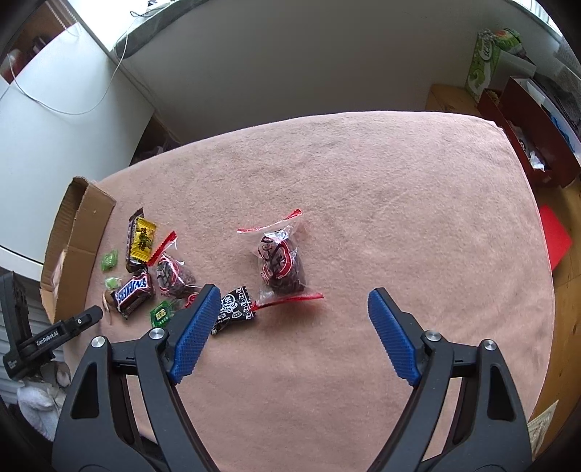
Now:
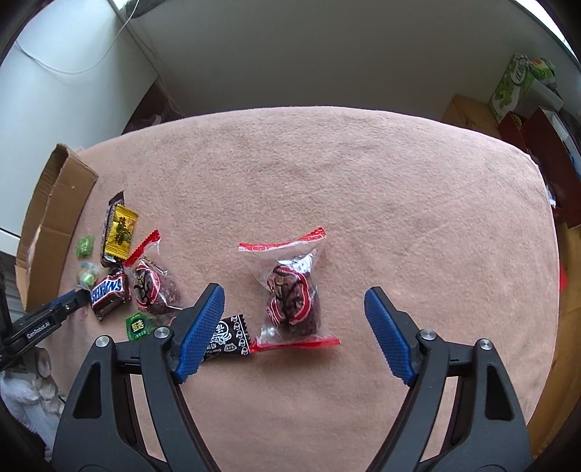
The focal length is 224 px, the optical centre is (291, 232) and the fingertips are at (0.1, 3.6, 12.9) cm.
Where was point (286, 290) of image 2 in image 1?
[271, 252]
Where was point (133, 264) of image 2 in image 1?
[155, 262]
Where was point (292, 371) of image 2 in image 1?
[289, 330]
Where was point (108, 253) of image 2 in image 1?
[133, 257]
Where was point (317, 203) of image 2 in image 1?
[295, 192]
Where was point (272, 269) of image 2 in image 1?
[260, 240]
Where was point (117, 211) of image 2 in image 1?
[139, 223]
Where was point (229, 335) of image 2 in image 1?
[235, 304]
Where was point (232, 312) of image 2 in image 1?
[237, 285]
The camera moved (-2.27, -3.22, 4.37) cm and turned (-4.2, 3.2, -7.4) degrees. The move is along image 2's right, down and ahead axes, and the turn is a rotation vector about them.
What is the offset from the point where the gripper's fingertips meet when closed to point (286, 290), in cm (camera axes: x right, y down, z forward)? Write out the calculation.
Same point in image 1: (271, 252)
Lens distortion: small
Corrected for the turn = (271, 252) rotated by (4.2, -3.2, 7.4) degrees = (257, 232)
Disparity in y = 232 - 290 = -58 px
Pixels from centre = 232 - 232 = 0 px
Depth = (focal length * move down - pixels from centre * move ahead) / disparity = (224 * (-3.22) - 0 * 4.37) / (-58) = (-721.28 - 0) / (-58) = -721.28 / (-58) = 12.4 cm
Right of the camera = (x - centre x) * depth / focal length = (286 - 291) * 12.4 / 224 = -0.3 cm
Down from the camera = (y - centre y) * depth / focal length = (290 - 232) * 12.4 / 224 = 3.2 cm
Offset = (right, down, depth) - fingertips = (-0.3, 3.2, 12.4) - (0.1, 3.6, 12.9) = (-0.4, -0.4, -0.5) cm
Between the fingers? yes
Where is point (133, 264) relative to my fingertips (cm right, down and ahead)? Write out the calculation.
Same point in image 1: (155, 262)
Lens distortion: too large to triangulate
Depth ≈ 16.1 cm
Right of the camera ≈ -14.0 cm
Down from the camera ≈ 2.8 cm
Offset = (right, down, depth) - fingertips = (-14.0, 2.8, 16.1) - (0.1, 3.6, 12.9) = (-14.1, -0.8, 3.2) cm
Between the fingers? no
